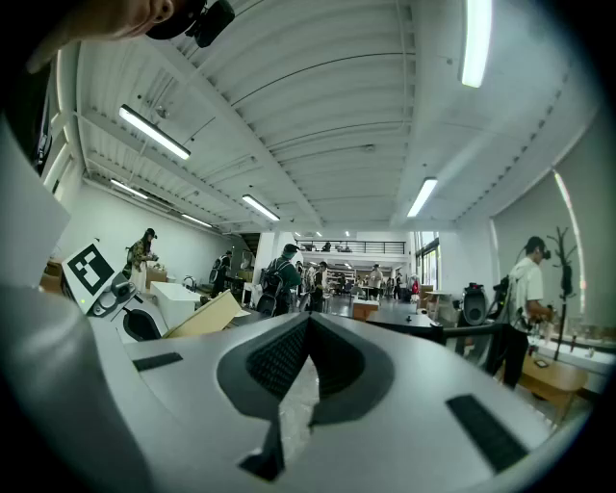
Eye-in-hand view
**Tell me how far into the scene the spot at (363,304) sits, measured from the camera. Measure in m.**
roughly 3.00 m

**Tell me how far into the scene the spot at (436,154) sits, measured from the camera. Measure in m.**
roughly 1.37 m

**Tell me how far into the scene the spot at (200,220) sits, measured from the camera. Measure in m.**
roughly 4.29 m

**Tell me how far into the scene the spot at (218,218) sits, measured from the camera. Measure in m.**
roughly 4.42 m

**Tell me how far into the scene the spot at (243,152) sits, measured from the camera. Measure in m.**
roughly 1.81 m

**Tell me how far into the scene the spot at (392,219) sits, measured from the camera. Measure in m.**
roughly 3.13 m

